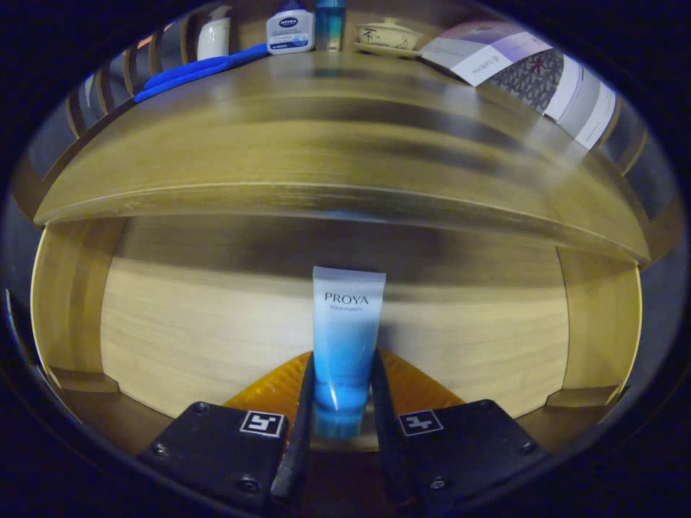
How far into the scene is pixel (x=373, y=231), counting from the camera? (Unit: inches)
6.8 inches
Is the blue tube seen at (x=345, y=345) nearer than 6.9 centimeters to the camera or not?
no
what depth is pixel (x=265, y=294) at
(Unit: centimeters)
14.8 centimeters
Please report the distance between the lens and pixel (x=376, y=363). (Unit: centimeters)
12.1 centimeters
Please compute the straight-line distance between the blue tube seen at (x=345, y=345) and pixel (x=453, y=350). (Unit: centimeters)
8.1 centimeters
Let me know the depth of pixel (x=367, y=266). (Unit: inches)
6.3 inches
